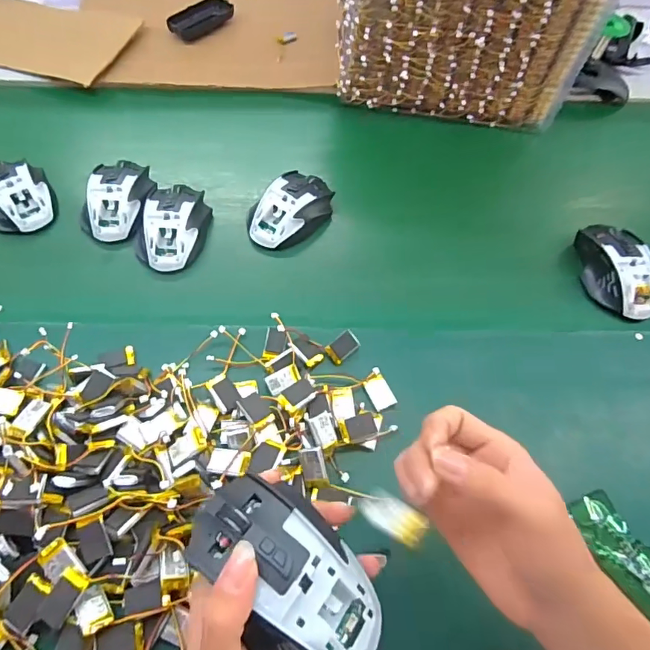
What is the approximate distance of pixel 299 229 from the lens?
0.515m

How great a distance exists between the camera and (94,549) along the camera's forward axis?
0.346 metres

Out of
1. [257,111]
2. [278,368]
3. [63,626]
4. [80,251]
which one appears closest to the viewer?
[63,626]

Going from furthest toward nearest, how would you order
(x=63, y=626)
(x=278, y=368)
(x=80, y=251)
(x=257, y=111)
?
1. (x=257, y=111)
2. (x=80, y=251)
3. (x=278, y=368)
4. (x=63, y=626)

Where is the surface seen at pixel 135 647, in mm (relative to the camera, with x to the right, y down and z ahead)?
(-127, 212, 320)

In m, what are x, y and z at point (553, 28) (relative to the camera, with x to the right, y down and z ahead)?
(0.276, -0.362, 0.557)

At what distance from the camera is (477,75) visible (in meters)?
0.609

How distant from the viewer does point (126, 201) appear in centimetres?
50.2

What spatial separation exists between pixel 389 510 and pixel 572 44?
24.08 inches

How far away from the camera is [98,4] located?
725mm

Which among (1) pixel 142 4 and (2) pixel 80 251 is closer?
(2) pixel 80 251

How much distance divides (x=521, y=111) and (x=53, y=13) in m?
0.778

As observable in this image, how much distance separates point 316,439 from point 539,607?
177 millimetres

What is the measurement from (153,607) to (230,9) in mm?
817

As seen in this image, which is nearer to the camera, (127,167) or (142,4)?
(127,167)

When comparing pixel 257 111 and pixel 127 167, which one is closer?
pixel 127 167

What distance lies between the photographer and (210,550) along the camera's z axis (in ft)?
0.888

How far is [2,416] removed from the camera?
36.8cm

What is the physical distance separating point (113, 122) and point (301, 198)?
0.368 meters

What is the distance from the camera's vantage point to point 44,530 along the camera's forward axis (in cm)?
31.8

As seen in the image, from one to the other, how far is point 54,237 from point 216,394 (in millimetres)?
280

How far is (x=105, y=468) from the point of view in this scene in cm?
35.9

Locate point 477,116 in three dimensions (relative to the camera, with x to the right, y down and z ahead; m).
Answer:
(0.215, -0.300, 0.657)
